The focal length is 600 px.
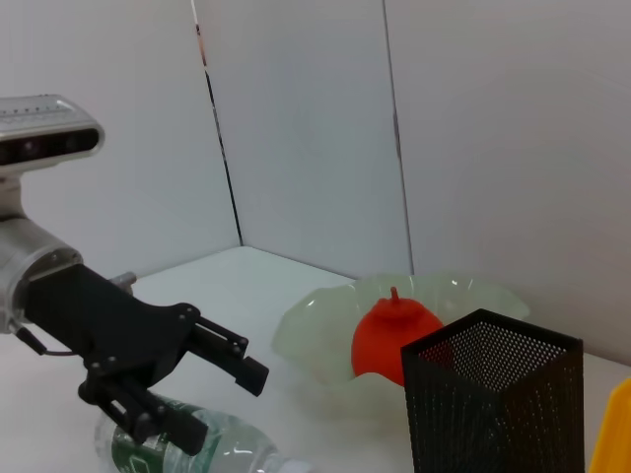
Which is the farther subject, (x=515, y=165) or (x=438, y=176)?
(x=438, y=176)

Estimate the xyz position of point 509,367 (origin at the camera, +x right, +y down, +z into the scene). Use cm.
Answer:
(11.5, 7.9, 37.0)

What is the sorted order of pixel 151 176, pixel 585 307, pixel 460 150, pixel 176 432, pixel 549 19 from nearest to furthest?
pixel 176 432 → pixel 549 19 → pixel 585 307 → pixel 460 150 → pixel 151 176

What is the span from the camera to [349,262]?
2.539ft

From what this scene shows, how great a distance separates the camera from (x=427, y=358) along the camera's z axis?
0.358 meters

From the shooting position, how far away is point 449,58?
0.550m

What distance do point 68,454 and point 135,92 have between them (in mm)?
543

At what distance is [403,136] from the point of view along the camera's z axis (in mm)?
626

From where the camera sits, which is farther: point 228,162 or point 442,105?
point 228,162

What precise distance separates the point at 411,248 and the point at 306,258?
0.741 ft

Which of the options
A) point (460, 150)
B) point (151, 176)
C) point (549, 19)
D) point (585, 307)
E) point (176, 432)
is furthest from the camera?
point (151, 176)

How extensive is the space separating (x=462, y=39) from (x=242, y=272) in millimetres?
471

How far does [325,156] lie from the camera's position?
74.4 centimetres

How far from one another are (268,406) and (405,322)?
0.457ft

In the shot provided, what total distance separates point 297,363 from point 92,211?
0.502 m

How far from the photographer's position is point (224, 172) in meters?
0.965

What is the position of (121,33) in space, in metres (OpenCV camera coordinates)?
(-0.279, -0.286, 0.840)

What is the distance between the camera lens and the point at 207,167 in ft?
3.107

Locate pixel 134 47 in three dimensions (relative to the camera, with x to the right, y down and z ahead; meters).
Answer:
(-0.266, -0.270, 0.853)

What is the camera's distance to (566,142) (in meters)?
0.483

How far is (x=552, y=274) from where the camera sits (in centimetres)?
53.1

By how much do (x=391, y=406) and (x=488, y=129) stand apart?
25.9 centimetres

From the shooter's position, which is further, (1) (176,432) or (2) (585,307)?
(2) (585,307)
